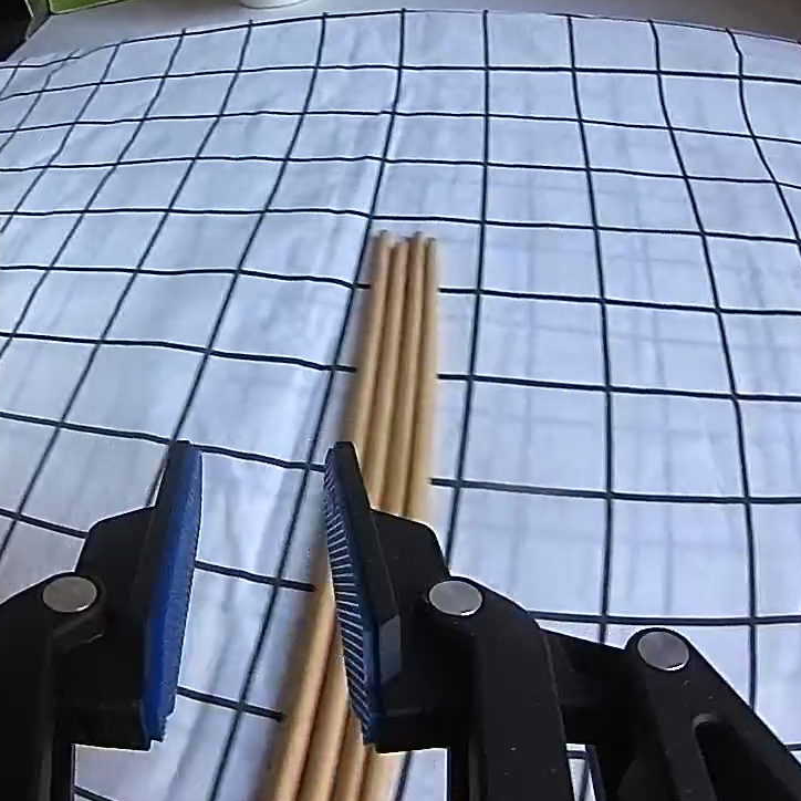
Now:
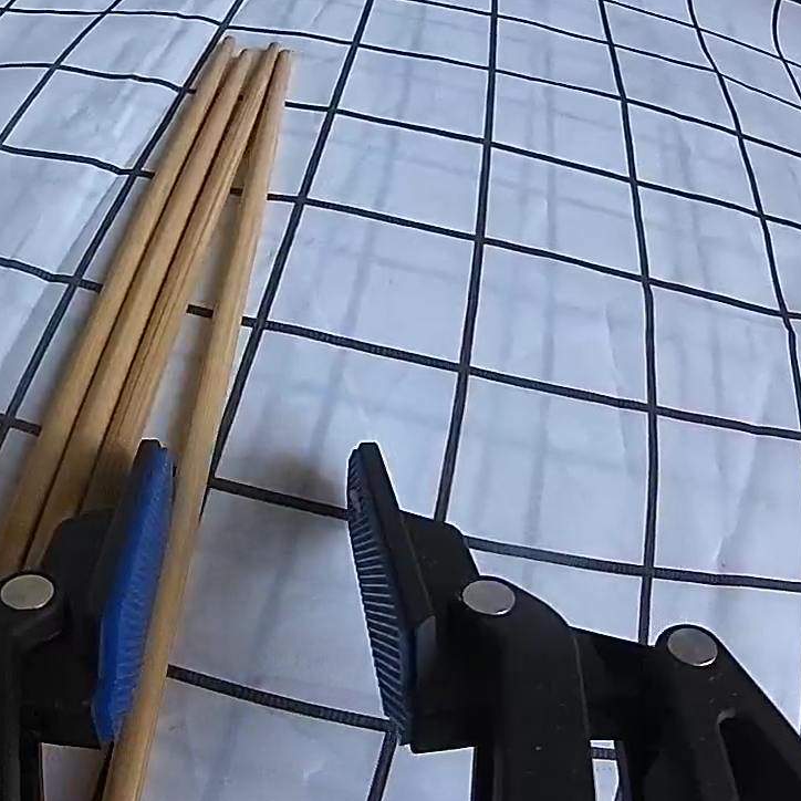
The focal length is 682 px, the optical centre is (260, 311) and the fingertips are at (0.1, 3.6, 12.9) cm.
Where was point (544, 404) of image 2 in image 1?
[668, 511]
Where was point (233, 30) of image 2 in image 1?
[381, 221]
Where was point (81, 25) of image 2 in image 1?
[247, 227]
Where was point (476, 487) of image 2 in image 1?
[627, 580]
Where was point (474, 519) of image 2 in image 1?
[626, 604]
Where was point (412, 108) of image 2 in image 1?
[540, 279]
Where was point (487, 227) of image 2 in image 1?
[612, 377]
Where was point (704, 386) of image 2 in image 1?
[785, 474]
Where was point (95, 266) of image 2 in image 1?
[321, 452]
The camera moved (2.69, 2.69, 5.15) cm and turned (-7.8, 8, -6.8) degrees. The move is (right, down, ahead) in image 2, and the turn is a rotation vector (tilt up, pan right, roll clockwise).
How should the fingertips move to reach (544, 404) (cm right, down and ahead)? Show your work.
Same point in image 1: (668, 511)
Lens distortion: too large to triangulate
Depth by eye ≈ 14.1 cm
Right of the camera ≈ 6.3 cm
Down from the camera ≈ 2.1 cm
From the fingertips = (right, down, depth) - fingertips = (6.3, 2.1, 14.1) - (0.1, 3.6, 12.9) = (6.2, -1.5, 1.2) cm
Between the fingers? no
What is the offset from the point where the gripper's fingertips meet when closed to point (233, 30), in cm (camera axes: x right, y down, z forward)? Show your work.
Same point in image 1: (381, 221)
Lens distortion: too large to triangulate
Depth by eye ≈ 22.6 cm
Right of the camera ≈ -0.9 cm
Down from the camera ≈ -9.9 cm
From the fingertips = (right, down, depth) - fingertips = (-0.9, -9.9, 22.6) - (0.1, 3.6, 12.9) = (-1.0, -13.5, 9.7) cm
Between the fingers? no
